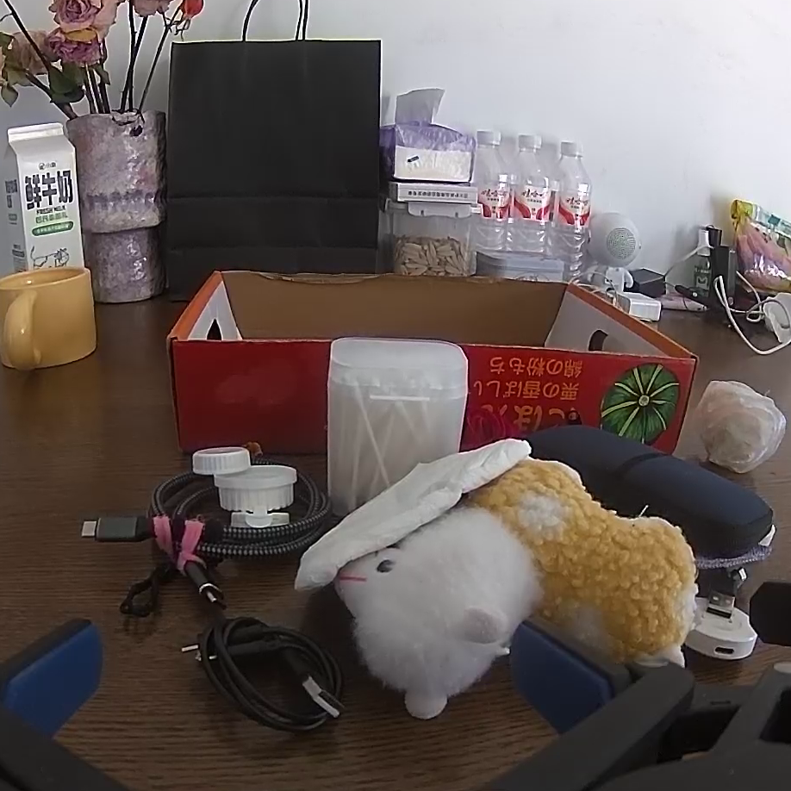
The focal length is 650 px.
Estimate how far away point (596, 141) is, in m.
0.791
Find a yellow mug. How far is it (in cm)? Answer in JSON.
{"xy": [43, 318], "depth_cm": 51.6}
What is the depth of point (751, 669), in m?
0.214
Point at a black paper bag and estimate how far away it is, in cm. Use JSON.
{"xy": [274, 150], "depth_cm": 69.5}
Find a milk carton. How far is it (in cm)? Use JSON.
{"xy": [41, 197], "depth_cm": 64.1}
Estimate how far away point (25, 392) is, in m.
0.487
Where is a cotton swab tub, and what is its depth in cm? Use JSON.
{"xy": [395, 426], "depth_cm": 29.4}
